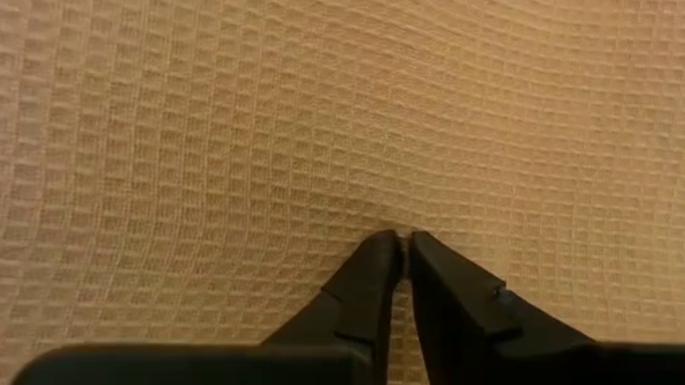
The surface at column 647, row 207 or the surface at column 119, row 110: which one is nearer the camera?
the surface at column 119, row 110

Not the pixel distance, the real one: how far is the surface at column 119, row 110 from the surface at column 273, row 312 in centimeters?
5.5 cm

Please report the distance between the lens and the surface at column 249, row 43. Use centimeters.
9.8 cm

